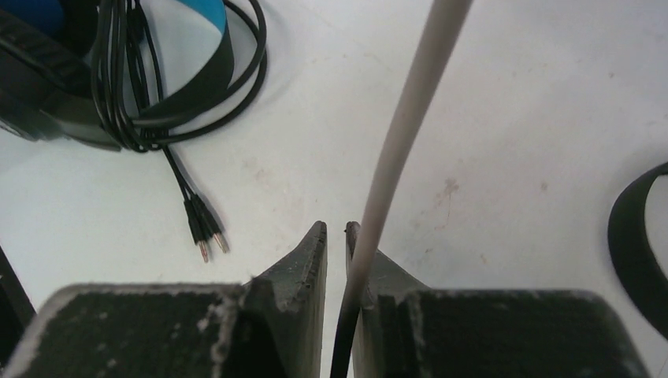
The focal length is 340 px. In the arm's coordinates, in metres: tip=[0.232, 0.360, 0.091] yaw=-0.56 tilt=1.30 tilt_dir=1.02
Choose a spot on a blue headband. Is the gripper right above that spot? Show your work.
Blue headband: pixel (47, 63)
Going straight down, the gripper lands at: (338, 267)
Gap right in the image ≈ -0.171 m
Gap up in the image ≈ 0.105 m
Image right, in the arm's axes = (cos(yaw), sin(yaw)) = (cos(-0.56), sin(-0.56)) = (0.847, -0.531)
Image up, in the arm's axes = (-sin(yaw), cos(yaw)) = (0.531, 0.847)
Move = gap right × image right + gap up × image up = -0.171 × (0.847, -0.531) + 0.105 × (0.531, 0.847) = (-0.089, 0.180) m
New position = tip + move = (0.232, 0.360) + (-0.089, 0.180) = (0.143, 0.540) m
Distance to move = √((-0.089)² + 0.180²) = 0.201 m
Lined up (within 0.02 m)? 0.201 ≥ 0.02, so no
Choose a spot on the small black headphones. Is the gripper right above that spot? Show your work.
Small black headphones: pixel (634, 243)
Going straight down, the gripper lands at: (338, 267)
Gap right in the image ≈ 0.183 m
Gap up in the image ≈ 0.009 m
Image right, in the arm's axes = (cos(yaw), sin(yaw)) = (cos(-0.56), sin(-0.56)) = (0.847, -0.531)
Image up, in the arm's axes = (-sin(yaw), cos(yaw)) = (0.531, 0.847)
Move = gap right × image right + gap up × image up = 0.183 × (0.847, -0.531) + 0.009 × (0.531, 0.847) = (0.160, -0.090) m
New position = tip + move = (0.232, 0.360) + (0.160, -0.090) = (0.392, 0.270) m
Distance to move = √(0.160² + (-0.090)²) = 0.184 m
Lined up (within 0.02 m)? 0.184 ≥ 0.02, so no
